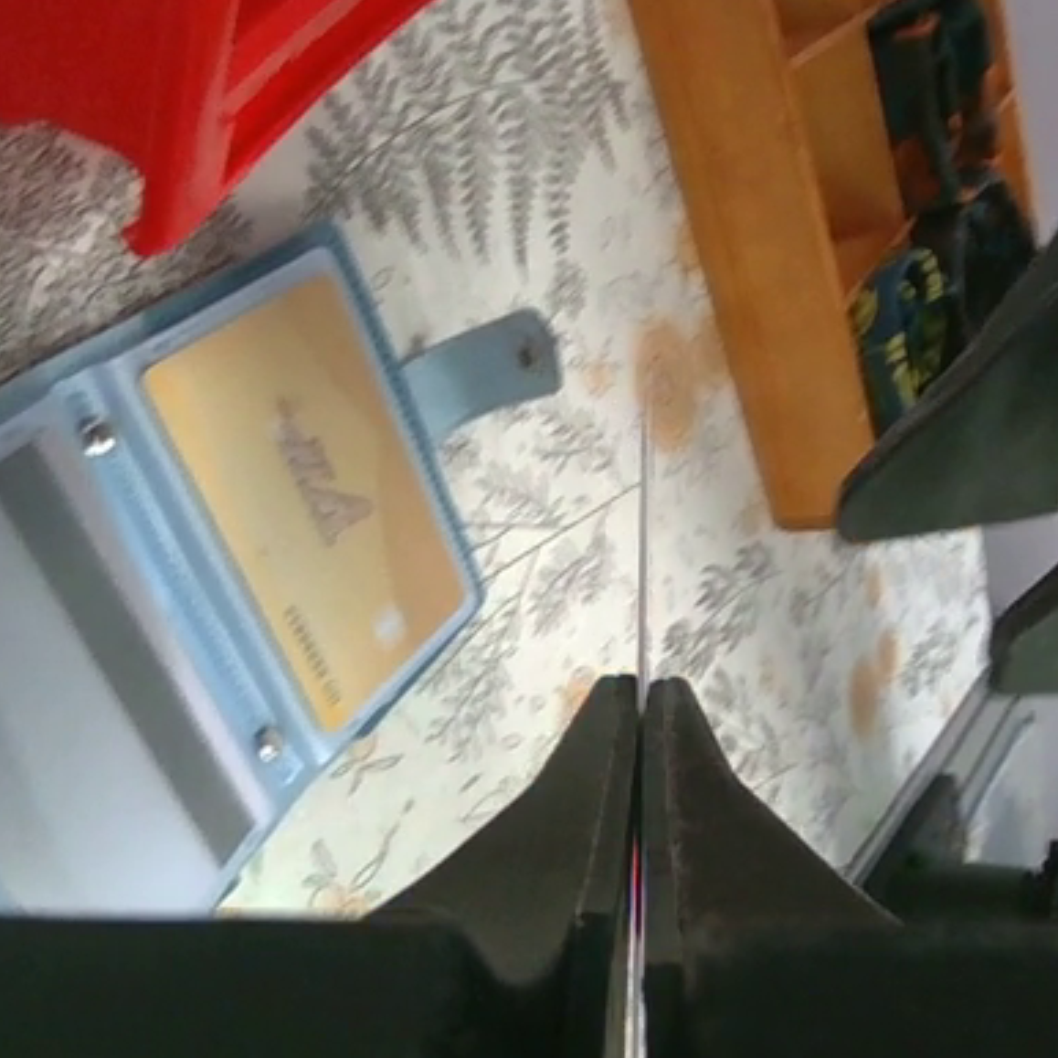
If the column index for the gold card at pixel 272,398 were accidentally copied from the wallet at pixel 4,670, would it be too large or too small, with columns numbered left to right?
too small
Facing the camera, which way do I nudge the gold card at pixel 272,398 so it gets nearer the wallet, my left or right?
right
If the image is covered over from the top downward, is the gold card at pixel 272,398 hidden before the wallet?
yes
